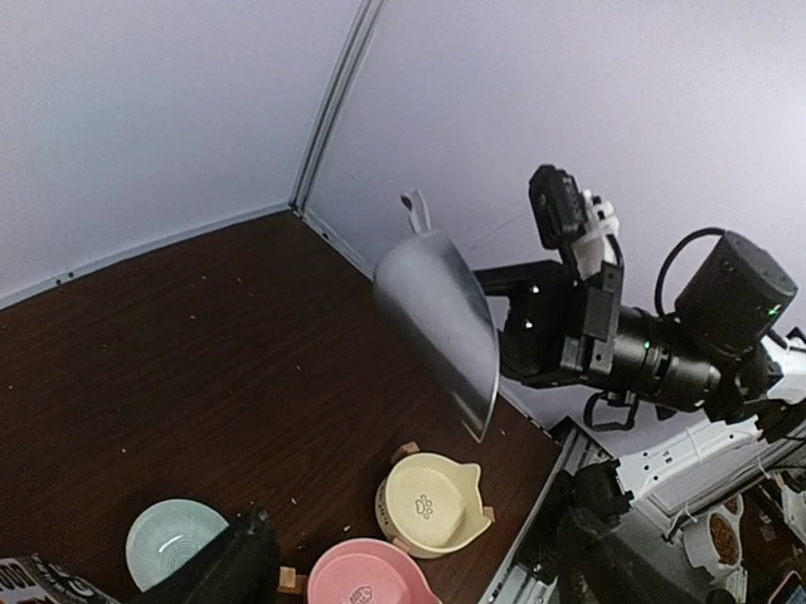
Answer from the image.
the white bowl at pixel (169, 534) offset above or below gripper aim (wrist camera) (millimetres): down: 239
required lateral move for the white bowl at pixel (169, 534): left
